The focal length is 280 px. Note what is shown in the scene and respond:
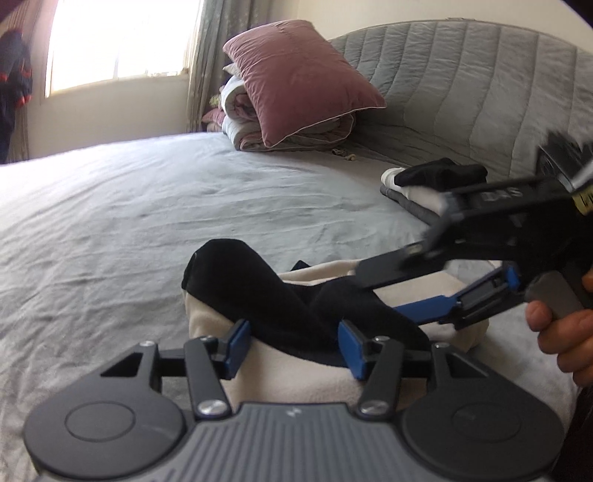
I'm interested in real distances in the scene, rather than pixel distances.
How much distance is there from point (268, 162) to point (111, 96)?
2050 mm

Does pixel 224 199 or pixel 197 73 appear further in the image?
pixel 197 73

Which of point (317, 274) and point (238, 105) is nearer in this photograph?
point (317, 274)

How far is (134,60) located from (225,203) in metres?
2.421

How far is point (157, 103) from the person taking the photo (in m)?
1.873

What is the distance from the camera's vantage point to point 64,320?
0.185m

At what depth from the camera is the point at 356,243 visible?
376 mm

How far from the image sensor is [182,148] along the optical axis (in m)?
0.930

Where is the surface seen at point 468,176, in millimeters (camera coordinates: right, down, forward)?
(311, -152, 407)

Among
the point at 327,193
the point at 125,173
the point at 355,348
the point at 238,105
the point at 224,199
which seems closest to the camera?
the point at 355,348

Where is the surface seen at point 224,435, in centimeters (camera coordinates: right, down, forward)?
(-1.5, 3.8, 5.1)

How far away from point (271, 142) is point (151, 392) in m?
0.853

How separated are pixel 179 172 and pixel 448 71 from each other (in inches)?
35.35

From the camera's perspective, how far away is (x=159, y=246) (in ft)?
1.047

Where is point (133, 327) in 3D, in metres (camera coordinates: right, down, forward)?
(-0.133, 0.055, 0.199)

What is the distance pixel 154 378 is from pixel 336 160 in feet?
2.780

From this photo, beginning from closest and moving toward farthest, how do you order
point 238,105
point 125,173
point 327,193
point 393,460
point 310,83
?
1. point 393,460
2. point 327,193
3. point 125,173
4. point 310,83
5. point 238,105

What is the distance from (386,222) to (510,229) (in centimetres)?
35.6

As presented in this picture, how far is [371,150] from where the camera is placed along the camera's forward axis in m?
0.976

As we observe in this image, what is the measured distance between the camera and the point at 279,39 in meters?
0.751

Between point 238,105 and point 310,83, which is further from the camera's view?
point 238,105

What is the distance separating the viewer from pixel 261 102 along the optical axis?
2.519 feet

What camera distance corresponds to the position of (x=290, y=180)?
591 mm
